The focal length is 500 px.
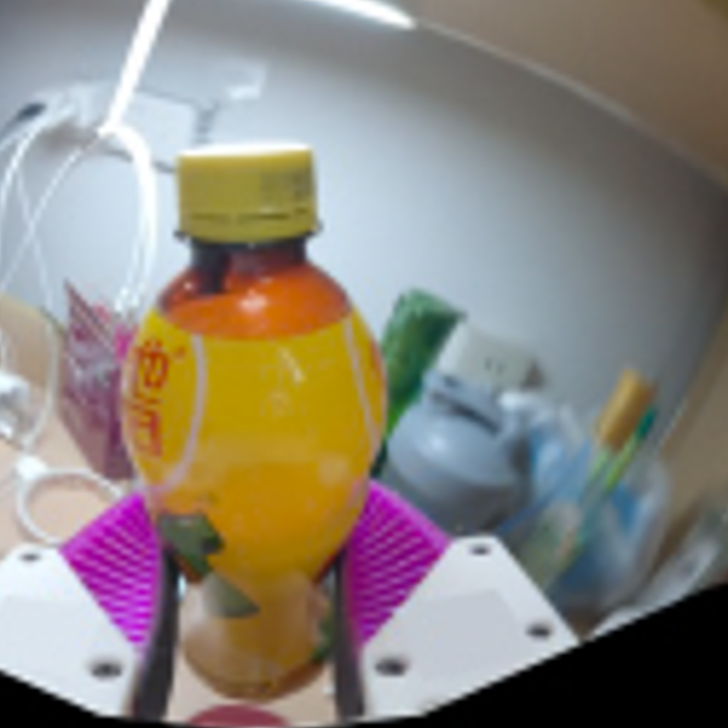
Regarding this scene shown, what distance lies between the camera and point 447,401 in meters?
0.31

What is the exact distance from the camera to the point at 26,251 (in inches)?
20.81

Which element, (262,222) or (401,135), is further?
(401,135)

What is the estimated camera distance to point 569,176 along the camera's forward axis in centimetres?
50.9

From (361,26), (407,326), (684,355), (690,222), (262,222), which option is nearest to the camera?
(262,222)

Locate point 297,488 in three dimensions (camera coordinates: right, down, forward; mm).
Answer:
(-10, 21, 83)

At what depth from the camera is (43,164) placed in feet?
1.63

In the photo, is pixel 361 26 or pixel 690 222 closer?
pixel 361 26

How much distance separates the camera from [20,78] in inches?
17.42

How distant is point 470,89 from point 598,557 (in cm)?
48.4

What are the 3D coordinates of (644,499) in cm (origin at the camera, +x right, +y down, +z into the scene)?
(25.1, 12.9, 37.9)

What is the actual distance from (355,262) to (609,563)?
0.42 m

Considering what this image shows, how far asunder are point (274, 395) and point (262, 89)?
1.650ft

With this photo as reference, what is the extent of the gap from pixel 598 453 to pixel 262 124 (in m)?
0.45

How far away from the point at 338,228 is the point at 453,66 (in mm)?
220

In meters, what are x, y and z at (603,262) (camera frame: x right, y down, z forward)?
(0.292, -0.105, 0.547)

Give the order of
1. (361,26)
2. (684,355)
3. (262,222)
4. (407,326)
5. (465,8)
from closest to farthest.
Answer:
(262,222), (465,8), (407,326), (361,26), (684,355)

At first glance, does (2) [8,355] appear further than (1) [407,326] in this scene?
Yes

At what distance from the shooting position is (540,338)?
0.58 metres

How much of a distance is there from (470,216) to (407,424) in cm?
30.1

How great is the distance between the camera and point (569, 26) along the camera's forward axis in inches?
9.01

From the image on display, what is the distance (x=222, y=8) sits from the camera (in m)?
0.43

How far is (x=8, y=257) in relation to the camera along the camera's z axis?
523 mm
